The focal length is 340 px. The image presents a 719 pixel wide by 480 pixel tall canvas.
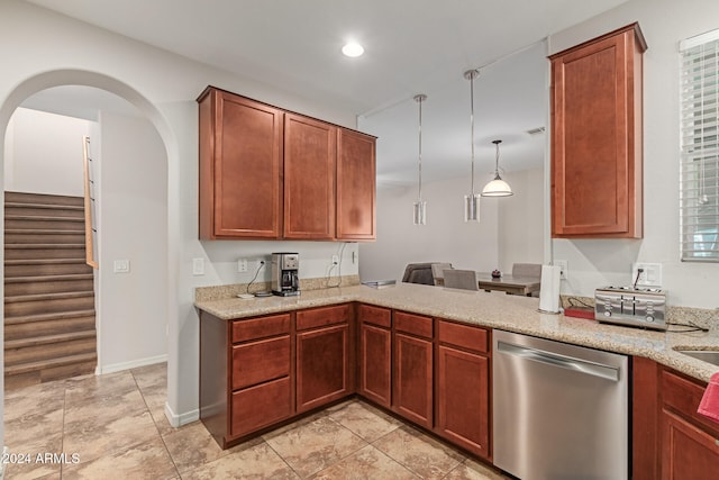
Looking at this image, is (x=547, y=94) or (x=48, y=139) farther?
(x=48, y=139)

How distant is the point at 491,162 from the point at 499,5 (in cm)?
431

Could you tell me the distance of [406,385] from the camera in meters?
2.41

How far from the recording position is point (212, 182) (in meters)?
2.40

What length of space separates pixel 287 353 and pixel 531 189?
590 cm

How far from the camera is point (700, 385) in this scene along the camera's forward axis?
1211 mm

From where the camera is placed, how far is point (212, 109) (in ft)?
7.89

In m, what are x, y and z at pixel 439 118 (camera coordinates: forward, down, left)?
(3.91, -1.39, -0.92)

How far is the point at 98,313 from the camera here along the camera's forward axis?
340 cm

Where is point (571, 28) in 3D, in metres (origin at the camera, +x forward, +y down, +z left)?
(2.23, -1.38, -1.38)

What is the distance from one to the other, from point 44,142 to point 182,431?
18.5ft

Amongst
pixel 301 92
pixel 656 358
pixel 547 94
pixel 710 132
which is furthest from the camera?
pixel 301 92

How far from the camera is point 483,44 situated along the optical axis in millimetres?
2424

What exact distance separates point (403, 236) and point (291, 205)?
6142 millimetres

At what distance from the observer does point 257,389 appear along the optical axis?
2260 mm

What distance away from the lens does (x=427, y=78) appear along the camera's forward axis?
9.65 feet

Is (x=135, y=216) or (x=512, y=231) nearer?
(x=135, y=216)

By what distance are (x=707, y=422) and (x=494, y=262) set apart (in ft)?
19.8

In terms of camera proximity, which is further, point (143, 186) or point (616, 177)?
point (143, 186)

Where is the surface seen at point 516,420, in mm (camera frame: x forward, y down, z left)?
(1833, 973, -843)

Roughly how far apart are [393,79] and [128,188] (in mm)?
2917

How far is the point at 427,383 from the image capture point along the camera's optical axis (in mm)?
2266

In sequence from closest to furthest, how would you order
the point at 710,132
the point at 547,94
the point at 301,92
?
1. the point at 710,132
2. the point at 547,94
3. the point at 301,92
